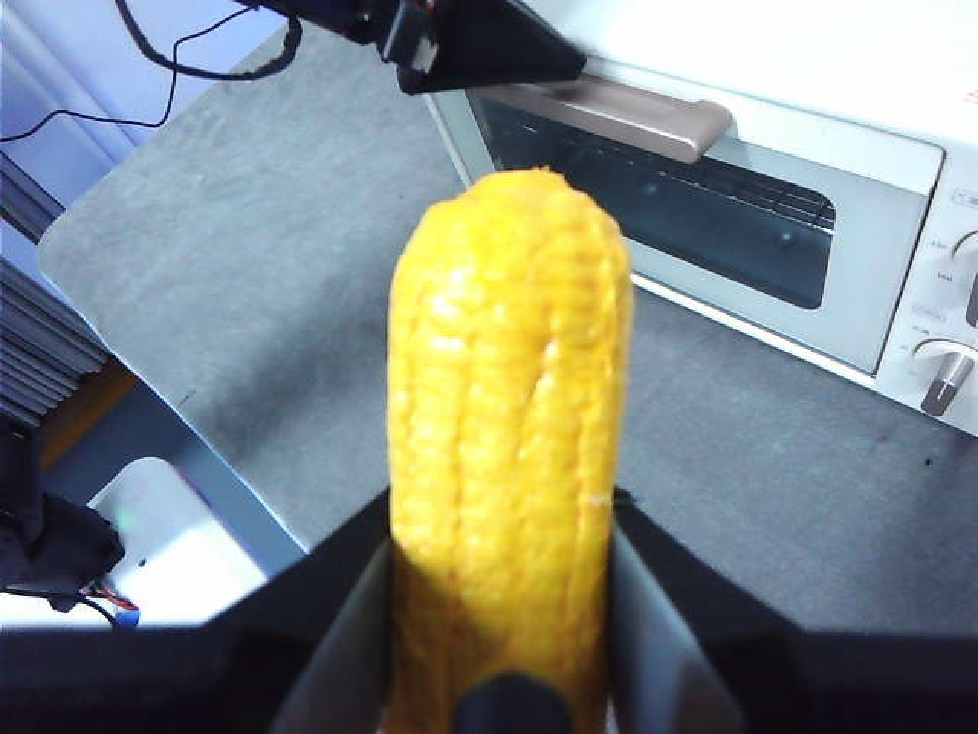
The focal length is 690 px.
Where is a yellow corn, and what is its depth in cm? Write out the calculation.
Location: (508, 444)
Edges: (505, 672), (511, 172)
Size in pixels = sqrt((511 - 505)^2 + (672 - 172)^2) = 500 px
Real size ≈ 7.3 cm
Depth = focal length * real size / size in pixels = 690 * 7.3 / 500 = 10.1 cm
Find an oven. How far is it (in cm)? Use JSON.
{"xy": [734, 170], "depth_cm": 32.0}
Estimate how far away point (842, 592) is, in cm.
35.3
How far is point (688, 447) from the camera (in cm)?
41.4
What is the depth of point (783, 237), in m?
0.330
